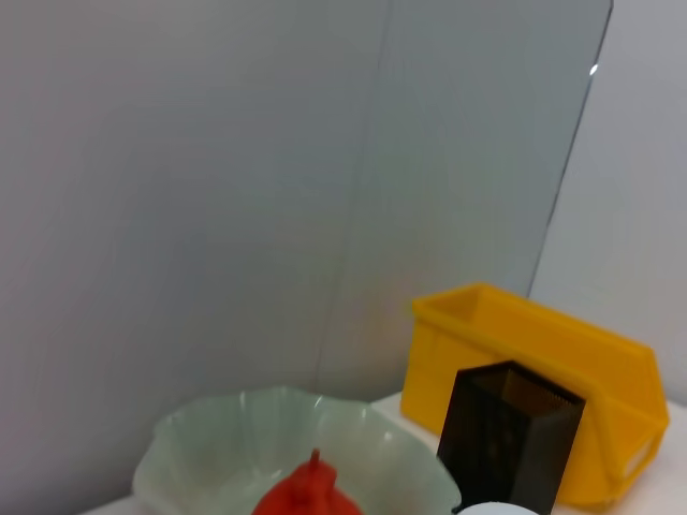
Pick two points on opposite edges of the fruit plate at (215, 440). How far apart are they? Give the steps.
True size ≈ 20.4 cm
Edges: (148, 451), (435, 451)
Size in the image = 435 − 148 = 287 px
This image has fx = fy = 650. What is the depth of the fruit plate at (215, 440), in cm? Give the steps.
Depth = focal length × true size ÷ size in the image = 650 × 20.4 ÷ 287 = 46.2 cm
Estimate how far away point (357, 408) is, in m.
0.532
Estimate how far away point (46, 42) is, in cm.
36.8
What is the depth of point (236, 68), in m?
0.460
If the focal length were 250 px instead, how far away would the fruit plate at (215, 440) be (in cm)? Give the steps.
Depth = focal length × true size ÷ size in the image = 250 × 20.4 ÷ 287 = 17.8 cm
